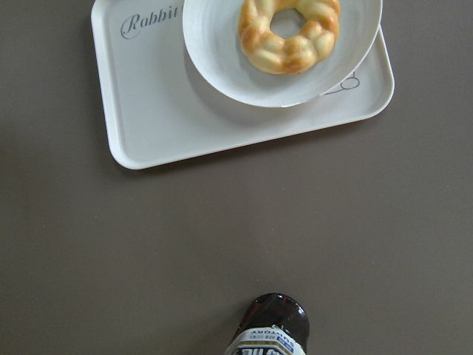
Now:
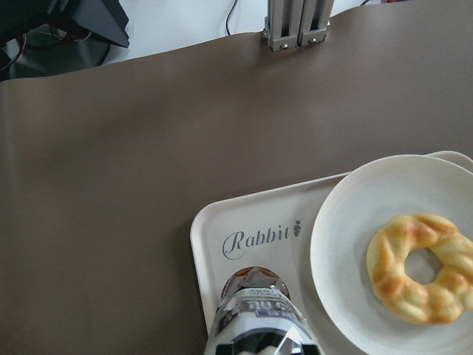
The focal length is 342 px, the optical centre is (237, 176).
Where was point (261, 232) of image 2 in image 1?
[154, 13]
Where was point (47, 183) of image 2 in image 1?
out of view
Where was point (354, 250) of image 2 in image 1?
[232, 20]
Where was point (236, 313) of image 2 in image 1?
out of view
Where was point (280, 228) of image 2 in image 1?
[170, 9]
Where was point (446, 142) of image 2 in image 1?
out of view
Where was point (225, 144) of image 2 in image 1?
out of view
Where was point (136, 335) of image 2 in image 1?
[50, 107]
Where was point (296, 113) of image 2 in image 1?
out of view
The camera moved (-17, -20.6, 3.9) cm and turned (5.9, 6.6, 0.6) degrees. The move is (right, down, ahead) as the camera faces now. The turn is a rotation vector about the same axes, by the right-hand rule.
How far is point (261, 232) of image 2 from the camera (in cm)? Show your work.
Same point in image 1: (154, 13)
Lens distortion: small
Corrected for the turn = (154, 13) rotated by (-5.9, -6.6, -0.6) degrees = (114, 51)
Parallax in y = 51 − 232 = -181 px
Pixels from centre = 51 − 176 = -125 px
Depth = (focal length × move down − pixels from centre × move ahead) / parallax = (342 × (-20.6) − (-125) × 3.9) / (-181) = (-7045.2 − (-487.5)) / (-181) = -6557.7 / (-181) = 36.2 cm
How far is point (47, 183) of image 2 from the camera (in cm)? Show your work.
Same point in image 1: out of view, so can't triangulate
Depth ≈ 39.4 cm
